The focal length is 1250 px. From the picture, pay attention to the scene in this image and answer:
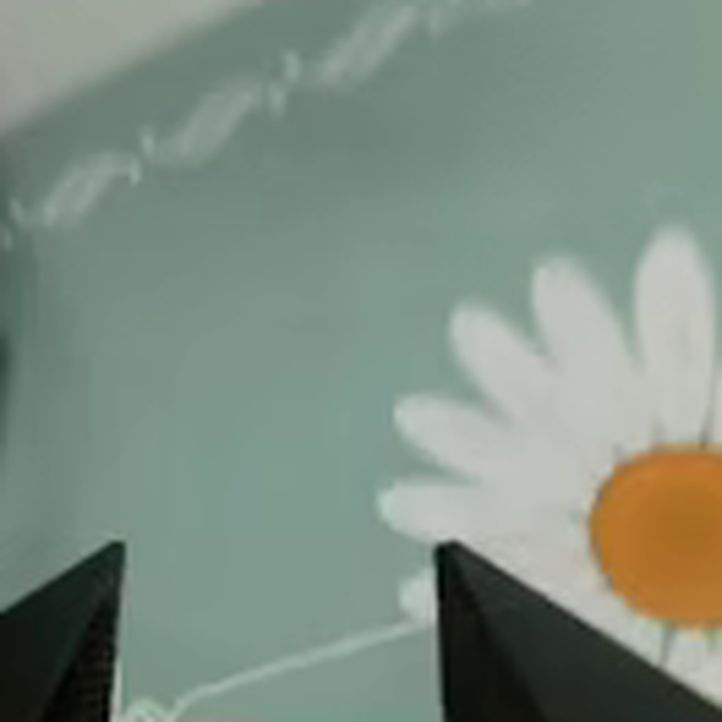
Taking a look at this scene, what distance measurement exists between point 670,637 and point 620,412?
0.05m

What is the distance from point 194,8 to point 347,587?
0.13 m

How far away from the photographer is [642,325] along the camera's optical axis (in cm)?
25.5

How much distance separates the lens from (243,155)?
271 millimetres

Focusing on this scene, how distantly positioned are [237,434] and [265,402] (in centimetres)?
1.1

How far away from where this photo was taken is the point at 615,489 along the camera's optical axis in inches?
10.40

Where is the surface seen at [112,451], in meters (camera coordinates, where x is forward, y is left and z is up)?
(0.295, 0.059, -0.022)

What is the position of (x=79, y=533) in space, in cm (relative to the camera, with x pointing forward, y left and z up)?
(30.2, 6.9, -4.2)

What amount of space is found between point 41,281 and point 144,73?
55 millimetres

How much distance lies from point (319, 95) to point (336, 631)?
0.12 m

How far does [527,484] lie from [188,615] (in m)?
0.09

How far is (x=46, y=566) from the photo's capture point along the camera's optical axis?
30.7 centimetres

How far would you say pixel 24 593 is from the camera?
0.31 metres

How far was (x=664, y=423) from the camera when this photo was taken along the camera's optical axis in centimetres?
25.8

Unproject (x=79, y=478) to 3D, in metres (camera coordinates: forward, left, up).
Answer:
(0.299, 0.068, -0.028)

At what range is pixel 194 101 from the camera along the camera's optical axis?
0.891ft

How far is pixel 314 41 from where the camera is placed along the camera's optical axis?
0.859 ft

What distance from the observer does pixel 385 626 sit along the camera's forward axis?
28.6 cm
